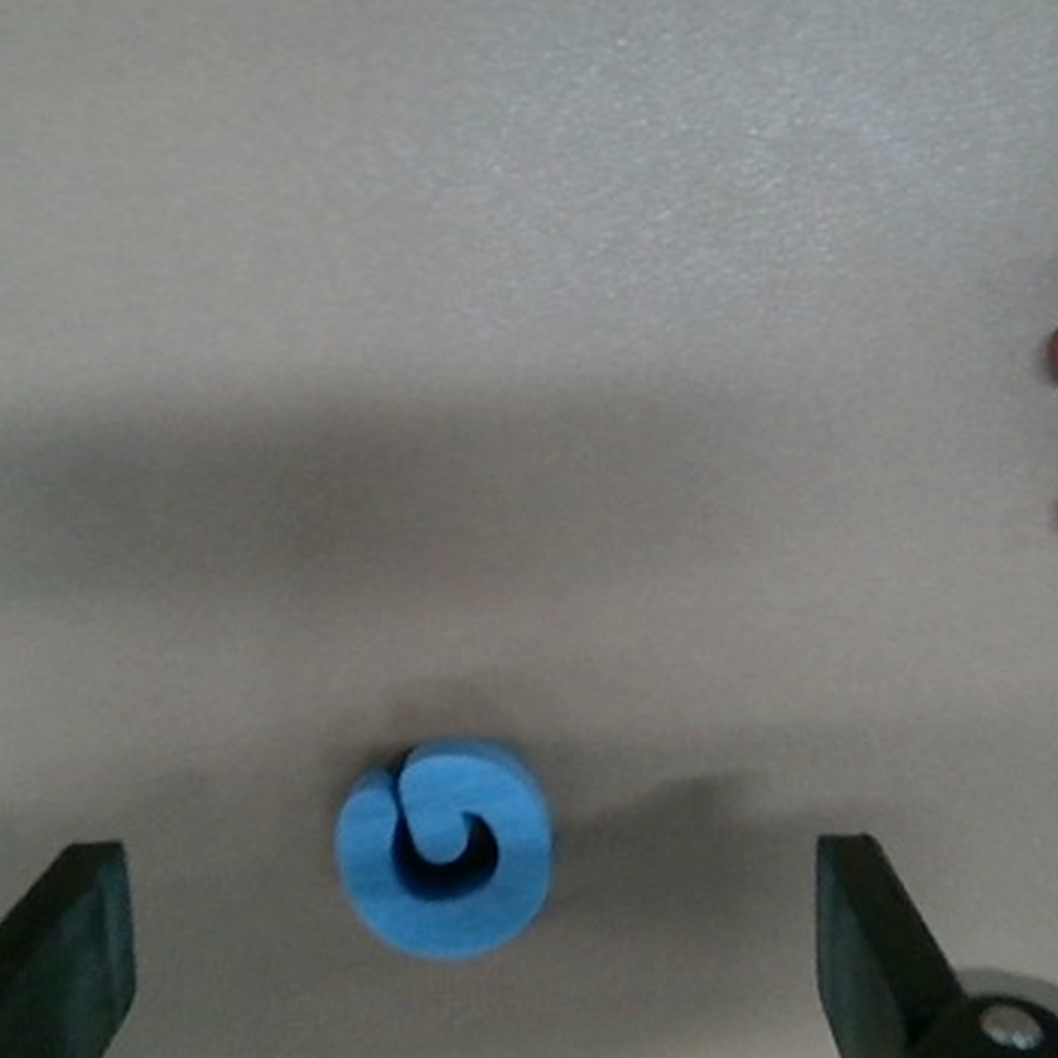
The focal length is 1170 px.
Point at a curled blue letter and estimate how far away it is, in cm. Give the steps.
Position in the image: (441, 851)
Edge pixels: (349, 900), (546, 801)
Size in the image = √((546 - 349)² + (900 - 801)²) = 220 px
Real size ≈ 3.2 cm
Distance = focal length × real size / size in the image = 1170 × 3.2 / 220 = 17.0 cm
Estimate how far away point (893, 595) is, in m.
0.173
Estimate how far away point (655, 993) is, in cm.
18.0
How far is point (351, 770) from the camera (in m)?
0.175
